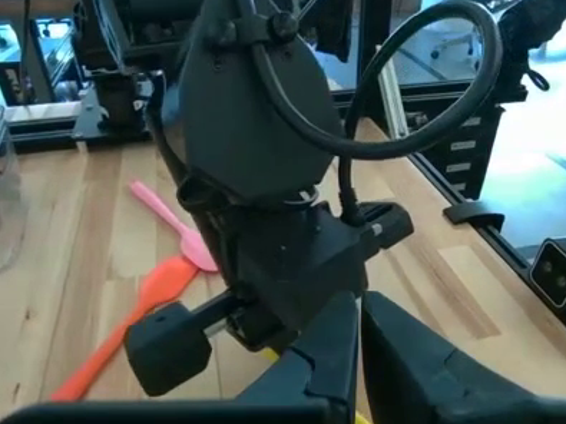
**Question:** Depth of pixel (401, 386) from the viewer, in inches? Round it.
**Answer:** 3 in or so.

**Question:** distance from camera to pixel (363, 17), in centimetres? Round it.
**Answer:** Approximately 64 cm.

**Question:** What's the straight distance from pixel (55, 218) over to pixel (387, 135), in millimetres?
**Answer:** That's roughly 439 mm.

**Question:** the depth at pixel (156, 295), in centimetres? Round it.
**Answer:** The camera is 40 cm from pixel (156, 295).

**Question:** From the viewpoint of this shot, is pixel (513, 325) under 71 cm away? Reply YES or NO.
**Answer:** YES

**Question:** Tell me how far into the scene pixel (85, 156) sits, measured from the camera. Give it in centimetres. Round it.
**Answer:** Estimated at 63 cm.

